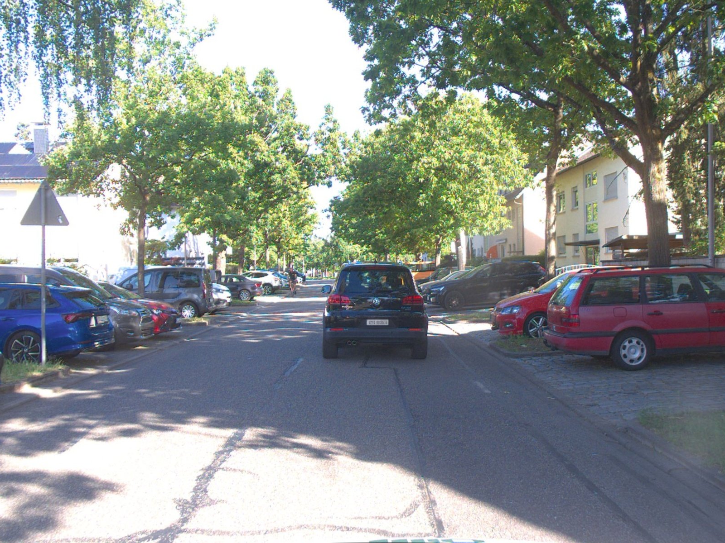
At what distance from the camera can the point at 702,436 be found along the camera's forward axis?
6.31 metres

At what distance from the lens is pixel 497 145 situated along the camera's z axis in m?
37.4

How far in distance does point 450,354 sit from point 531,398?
4.74 meters

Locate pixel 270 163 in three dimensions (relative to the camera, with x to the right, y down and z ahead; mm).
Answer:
(-5153, -5815, 41410)

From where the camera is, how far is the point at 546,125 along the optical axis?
918 inches

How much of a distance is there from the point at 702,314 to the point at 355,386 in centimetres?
525

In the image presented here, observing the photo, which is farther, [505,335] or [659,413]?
[505,335]

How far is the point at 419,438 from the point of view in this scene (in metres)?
7.06

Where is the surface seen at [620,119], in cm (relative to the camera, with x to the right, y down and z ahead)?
(506, -284, 1417)

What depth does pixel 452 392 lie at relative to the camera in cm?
966

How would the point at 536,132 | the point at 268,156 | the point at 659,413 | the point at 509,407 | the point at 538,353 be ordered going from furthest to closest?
1. the point at 268,156
2. the point at 536,132
3. the point at 538,353
4. the point at 509,407
5. the point at 659,413

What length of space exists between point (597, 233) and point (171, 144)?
27.7 metres

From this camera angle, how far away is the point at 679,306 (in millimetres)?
10762

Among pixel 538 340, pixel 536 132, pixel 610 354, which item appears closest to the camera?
pixel 610 354

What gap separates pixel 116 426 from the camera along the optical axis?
324 inches

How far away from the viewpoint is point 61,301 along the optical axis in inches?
525

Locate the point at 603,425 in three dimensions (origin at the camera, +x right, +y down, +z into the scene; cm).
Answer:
(255, 156, 766)

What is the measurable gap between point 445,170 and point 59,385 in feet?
102

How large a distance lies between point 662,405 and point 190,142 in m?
20.1

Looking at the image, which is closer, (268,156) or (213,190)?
(213,190)

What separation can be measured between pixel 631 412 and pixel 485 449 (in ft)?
8.04

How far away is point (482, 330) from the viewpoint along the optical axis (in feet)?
62.6

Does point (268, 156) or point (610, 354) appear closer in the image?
point (610, 354)
